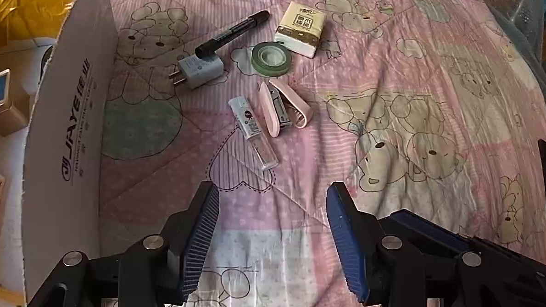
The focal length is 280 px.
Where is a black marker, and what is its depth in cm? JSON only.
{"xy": [209, 47], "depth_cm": 28.9}
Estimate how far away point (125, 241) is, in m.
0.205
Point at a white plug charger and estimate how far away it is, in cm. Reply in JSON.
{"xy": [197, 72], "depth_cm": 28.5}
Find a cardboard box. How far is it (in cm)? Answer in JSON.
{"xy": [74, 76], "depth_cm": 17.7}
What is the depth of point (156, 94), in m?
0.283
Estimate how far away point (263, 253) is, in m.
0.227
